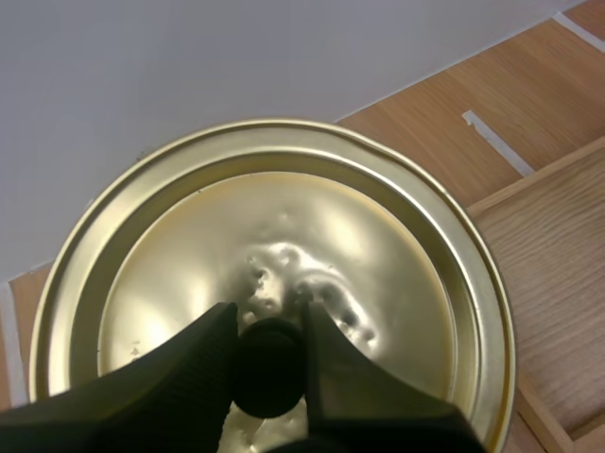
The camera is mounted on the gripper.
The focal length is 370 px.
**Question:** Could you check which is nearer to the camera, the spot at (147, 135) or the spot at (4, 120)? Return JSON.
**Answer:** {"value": "spot at (4, 120)"}

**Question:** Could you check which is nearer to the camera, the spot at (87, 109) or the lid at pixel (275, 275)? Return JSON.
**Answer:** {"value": "lid at pixel (275, 275)"}

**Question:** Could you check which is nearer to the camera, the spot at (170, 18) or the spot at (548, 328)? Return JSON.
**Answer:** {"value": "spot at (170, 18)"}

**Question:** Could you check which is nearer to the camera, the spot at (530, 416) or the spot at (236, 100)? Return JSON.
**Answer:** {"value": "spot at (530, 416)"}

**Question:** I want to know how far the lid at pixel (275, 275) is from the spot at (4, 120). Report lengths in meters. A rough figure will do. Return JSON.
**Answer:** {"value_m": 0.20}

